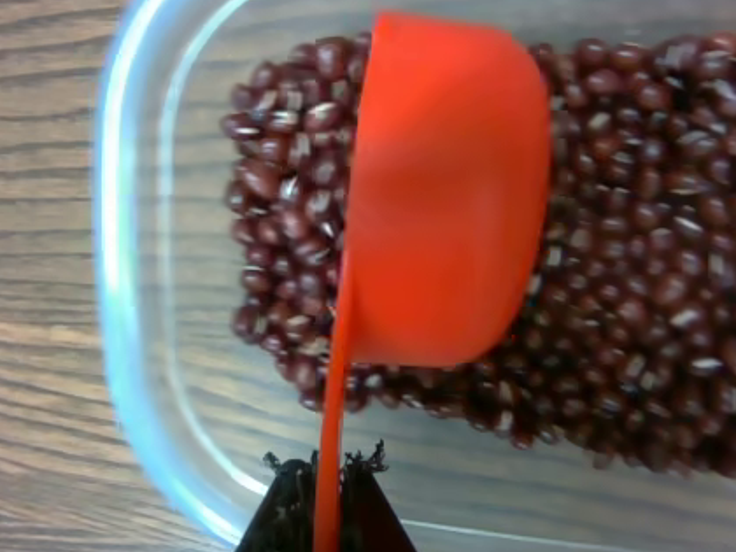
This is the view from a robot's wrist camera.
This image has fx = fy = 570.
[request] Check which of the beans seen at (694, 270) and the red scoop seen at (440, 191) is farther from the camera.
[1] the red scoop
[2] the beans
[reply] 2
[request] What's the as-the-crow-flies distance from the beans seen at (694, 270) to the red scoop seen at (440, 191)?
[1] 3.8 cm
[2] 6.7 cm
[reply] 2
[request] how far between the surface at (307, 51) and the surface at (163, 300)
[1] 5.1 cm
[2] 2.9 cm
[3] 9.0 cm
[reply] 3
[request] How far apart, point to point, are the surface at (717, 186) and the surface at (551, 170)?
[1] 3.4 cm
[2] 9.4 cm
[3] 4.7 cm
[4] 6.7 cm
[reply] 1
[request] closer to camera: the surface at (414, 337) or the surface at (307, 51)?
[1] the surface at (414, 337)
[2] the surface at (307, 51)
[reply] 1
[request] What's the as-the-crow-flies distance from the surface at (565, 547) to the surface at (414, 337)?
[1] 10.7 cm
[2] 19.6 cm
[reply] 1
